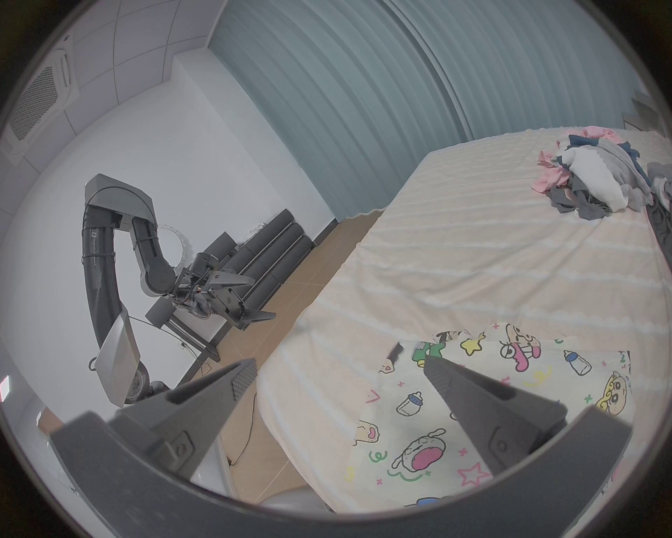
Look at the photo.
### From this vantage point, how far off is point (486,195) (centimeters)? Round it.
From the viewpoint of this photo, point (486,195) is 38 centimetres away.

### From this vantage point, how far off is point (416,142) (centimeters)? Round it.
From the viewpoint of this photo, point (416,142) is 116 centimetres away.

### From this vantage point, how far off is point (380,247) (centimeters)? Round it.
From the viewpoint of this photo, point (380,247) is 51 centimetres away.

